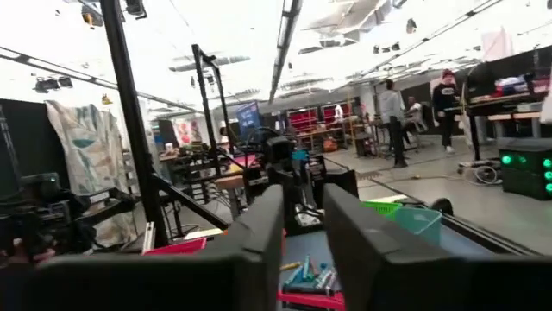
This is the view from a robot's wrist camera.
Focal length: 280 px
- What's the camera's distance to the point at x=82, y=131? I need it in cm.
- roughly 314.5 cm
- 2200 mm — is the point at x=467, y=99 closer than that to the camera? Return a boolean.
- false
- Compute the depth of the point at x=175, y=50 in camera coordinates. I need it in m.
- roughly 4.815 m
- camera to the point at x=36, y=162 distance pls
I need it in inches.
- roughly 95.7 in
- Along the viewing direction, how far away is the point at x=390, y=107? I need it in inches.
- roughly 199.2 in
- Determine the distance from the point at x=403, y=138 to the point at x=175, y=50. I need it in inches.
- roughly 170.5 in
